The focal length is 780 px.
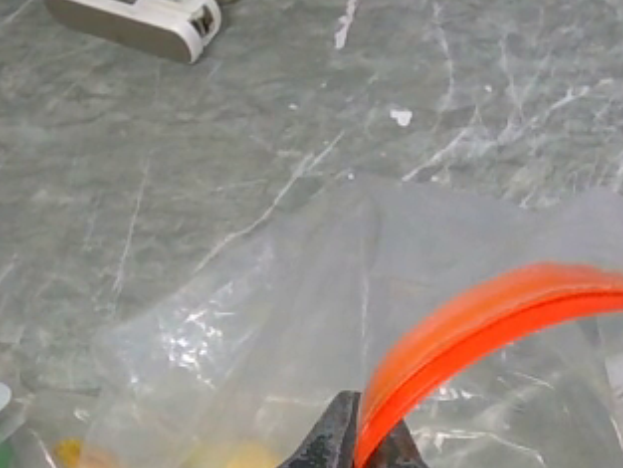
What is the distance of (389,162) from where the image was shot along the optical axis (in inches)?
17.00

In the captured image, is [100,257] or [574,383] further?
[100,257]

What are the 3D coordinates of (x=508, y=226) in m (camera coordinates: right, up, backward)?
(0.102, 0.004, -0.397)

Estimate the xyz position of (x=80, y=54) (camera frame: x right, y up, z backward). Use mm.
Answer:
(-138, 107, -505)

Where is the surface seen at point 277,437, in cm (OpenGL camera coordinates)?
(-1.5, -9.2, -34.9)

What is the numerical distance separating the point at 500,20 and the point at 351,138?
4.83 inches

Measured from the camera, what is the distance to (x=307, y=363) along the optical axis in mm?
371

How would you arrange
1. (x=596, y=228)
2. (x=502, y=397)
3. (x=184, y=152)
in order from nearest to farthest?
(x=502, y=397)
(x=596, y=228)
(x=184, y=152)

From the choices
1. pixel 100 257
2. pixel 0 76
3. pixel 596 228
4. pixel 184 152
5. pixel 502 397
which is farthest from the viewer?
pixel 0 76

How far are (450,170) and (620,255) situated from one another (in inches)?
3.97

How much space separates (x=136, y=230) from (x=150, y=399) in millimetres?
98

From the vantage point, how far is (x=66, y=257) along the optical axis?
427mm

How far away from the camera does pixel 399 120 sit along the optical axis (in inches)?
17.56

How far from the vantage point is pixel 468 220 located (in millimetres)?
402

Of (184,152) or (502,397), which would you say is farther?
(184,152)

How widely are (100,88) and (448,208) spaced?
0.222 meters

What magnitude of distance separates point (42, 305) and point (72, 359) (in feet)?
0.122

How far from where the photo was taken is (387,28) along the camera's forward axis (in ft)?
1.587

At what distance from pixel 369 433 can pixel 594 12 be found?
0.417m

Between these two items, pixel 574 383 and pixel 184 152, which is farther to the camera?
pixel 184 152

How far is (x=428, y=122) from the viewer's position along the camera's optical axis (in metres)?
0.442

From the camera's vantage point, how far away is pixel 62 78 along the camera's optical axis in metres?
0.496

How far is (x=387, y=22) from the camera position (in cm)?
48.6
